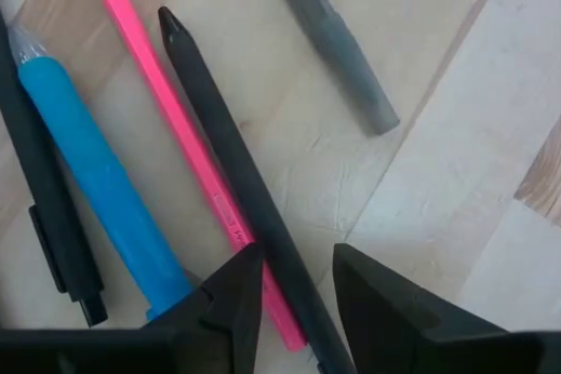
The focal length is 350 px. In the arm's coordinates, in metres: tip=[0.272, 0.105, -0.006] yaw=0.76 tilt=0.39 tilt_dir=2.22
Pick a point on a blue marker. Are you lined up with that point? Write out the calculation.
Blue marker: at (97, 173)
Spot straight below the gripper: (296, 255)
Offset right in the picture ~ -0.062 m
Offset up in the picture ~ 0.026 m
Picture right, in the arm's axes = (cos(yaw), sin(yaw)) = (cos(0.76), sin(0.76)) = (0.725, 0.689)
Picture up, in the arm's axes = (-sin(yaw), cos(yaw)) = (-0.689, 0.725)
Move = offset right * picture right + offset up * picture up = -0.062 * (0.725, 0.689) + 0.026 * (-0.689, 0.725) = (-0.063, -0.024) m
Goal = tip + move = (0.272, 0.105) + (-0.063, -0.024) = (0.209, 0.081) m
Length of the move = sqrt((-0.063)**2 + (-0.024)**2) = 0.067 m
Lined up (within 0.02 m)? 0.067 >= 0.02, so no
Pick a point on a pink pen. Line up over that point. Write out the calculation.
Pink pen: at (194, 162)
Spot straight below the gripper: (296, 255)
Offset right in the picture ~ -0.033 m
Offset up in the picture ~ 0.030 m
Picture right, in the arm's axes = (cos(yaw), sin(yaw)) = (cos(0.76), sin(0.76)) = (0.725, 0.689)
Picture up, in the arm's axes = (-sin(yaw), cos(yaw)) = (-0.689, 0.725)
Move = offset right * picture right + offset up * picture up = -0.033 * (0.725, 0.689) + 0.030 * (-0.689, 0.725) = (-0.045, -0.001) m
Goal = tip + move = (0.272, 0.105) + (-0.045, -0.001) = (0.227, 0.104) m
Length of the move = sqrt((-0.045)**2 + (-0.001)**2) = 0.045 m
Lined up before the move (within 0.02 m)? 0.045 >= 0.02, so no
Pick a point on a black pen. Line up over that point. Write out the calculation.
Black pen: at (241, 184)
Spot straight below the gripper: (296, 255)
Offset right in the picture ~ -0.018 m
Offset up in the picture ~ 0.023 m
Picture right, in the arm's axes = (cos(yaw), sin(yaw)) = (cos(0.76), sin(0.76)) = (0.725, 0.689)
Picture up, in the arm's axes = (-sin(yaw), cos(yaw)) = (-0.689, 0.725)
Move = offset right * picture right + offset up * picture up = -0.018 * (0.725, 0.689) + 0.023 * (-0.689, 0.725) = (-0.029, 0.004) m
Goal = tip + move = (0.272, 0.105) + (-0.029, 0.004) = (0.243, 0.109) m
Length of the move = sqrt((-0.029)**2 + 0.004**2) = 0.029 m
Lined up before the move (within 0.02 m)? 0.029 >= 0.02, so no
